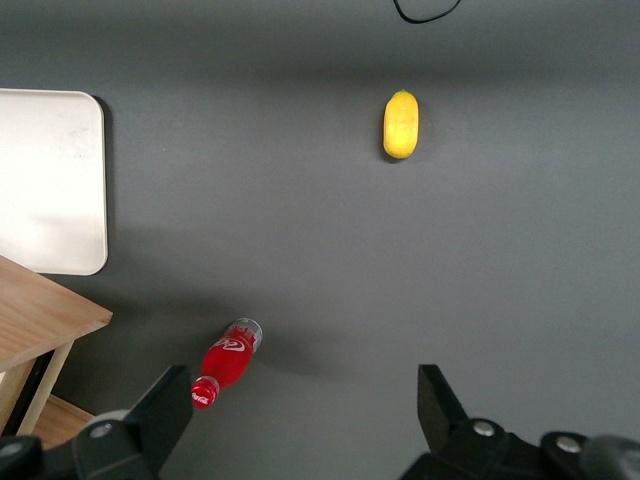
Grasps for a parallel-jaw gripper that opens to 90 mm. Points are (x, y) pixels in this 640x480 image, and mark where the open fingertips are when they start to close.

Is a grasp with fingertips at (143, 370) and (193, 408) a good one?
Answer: No

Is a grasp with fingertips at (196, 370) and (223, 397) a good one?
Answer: Yes

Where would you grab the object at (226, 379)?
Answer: [[197, 365], [230, 395]]

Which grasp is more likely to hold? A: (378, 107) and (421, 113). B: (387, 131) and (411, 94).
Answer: A

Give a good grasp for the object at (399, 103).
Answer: [[375, 126], [421, 126]]

